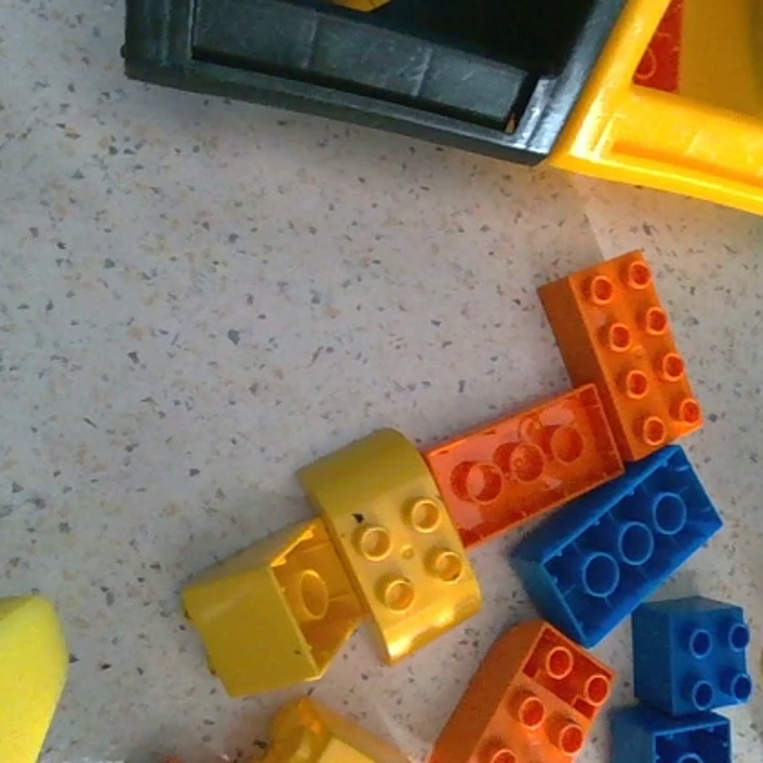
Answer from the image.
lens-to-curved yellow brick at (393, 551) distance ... 195 millimeters
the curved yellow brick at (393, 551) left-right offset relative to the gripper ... left by 5 millimeters
